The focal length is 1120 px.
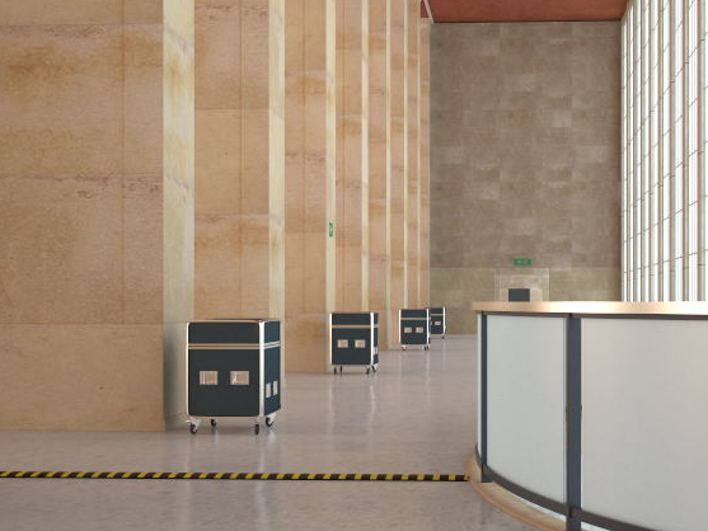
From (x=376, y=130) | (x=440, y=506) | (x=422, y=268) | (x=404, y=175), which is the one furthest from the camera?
(x=422, y=268)

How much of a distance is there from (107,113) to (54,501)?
7158mm

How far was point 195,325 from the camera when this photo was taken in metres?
15.2

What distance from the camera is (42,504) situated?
32.9ft

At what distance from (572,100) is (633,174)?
8.88m

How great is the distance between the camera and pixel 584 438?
8241 millimetres

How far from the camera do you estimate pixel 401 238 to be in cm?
4847

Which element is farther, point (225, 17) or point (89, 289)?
point (225, 17)

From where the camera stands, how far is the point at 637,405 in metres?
7.65

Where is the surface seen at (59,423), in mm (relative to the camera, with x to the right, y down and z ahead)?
(-4036, 2186, 15881)

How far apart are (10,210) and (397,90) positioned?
33.9m

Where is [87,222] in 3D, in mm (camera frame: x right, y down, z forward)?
(-3659, -579, 15982)

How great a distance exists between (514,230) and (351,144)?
28038mm

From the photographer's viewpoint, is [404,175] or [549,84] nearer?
[404,175]

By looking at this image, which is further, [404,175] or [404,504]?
[404,175]

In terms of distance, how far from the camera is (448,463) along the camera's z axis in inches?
482

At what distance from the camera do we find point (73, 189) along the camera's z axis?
16.0m

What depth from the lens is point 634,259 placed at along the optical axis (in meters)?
53.8

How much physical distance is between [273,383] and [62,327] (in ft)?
9.84

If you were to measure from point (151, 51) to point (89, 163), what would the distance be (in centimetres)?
176

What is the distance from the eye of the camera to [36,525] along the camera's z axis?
9.12 metres

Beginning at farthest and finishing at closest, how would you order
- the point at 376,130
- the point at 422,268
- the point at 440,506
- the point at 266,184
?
the point at 422,268, the point at 376,130, the point at 266,184, the point at 440,506

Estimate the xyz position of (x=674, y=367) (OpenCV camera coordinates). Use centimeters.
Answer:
(214, 68, 734)
